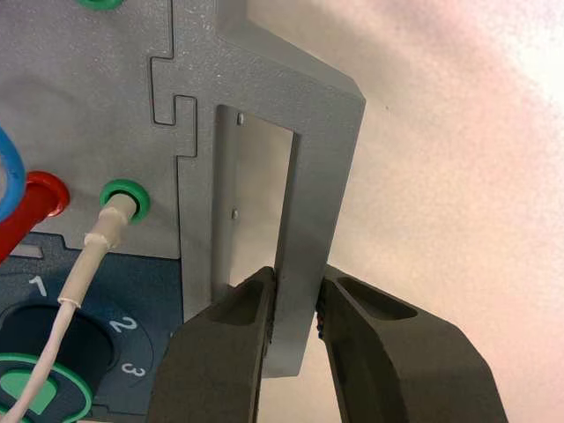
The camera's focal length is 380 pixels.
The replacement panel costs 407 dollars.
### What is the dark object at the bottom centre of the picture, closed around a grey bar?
A gripper's two jaws

### For this image, determine the depth of the grey handle near <312, 212>. Give it in millimeters.
109 mm

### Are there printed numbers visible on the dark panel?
Yes, there are.

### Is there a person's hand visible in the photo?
No, there isn't.

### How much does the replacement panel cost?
407 dollars

